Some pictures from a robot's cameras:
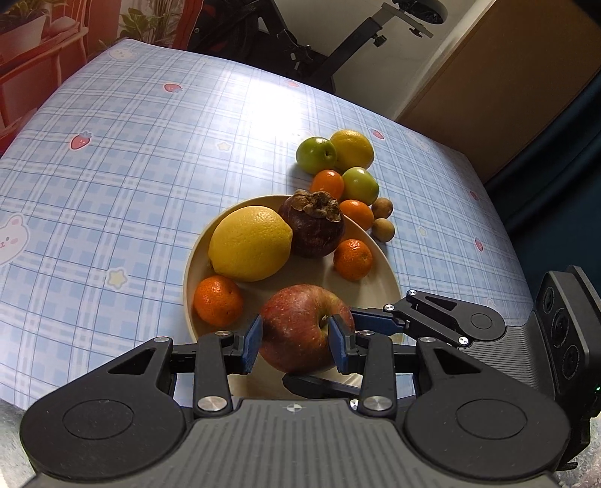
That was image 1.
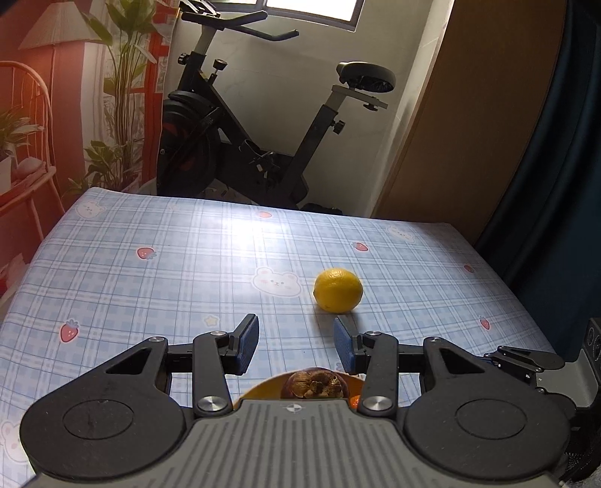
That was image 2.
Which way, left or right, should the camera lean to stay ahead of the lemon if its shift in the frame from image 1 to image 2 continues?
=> Right.
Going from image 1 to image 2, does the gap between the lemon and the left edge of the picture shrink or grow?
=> Grow.
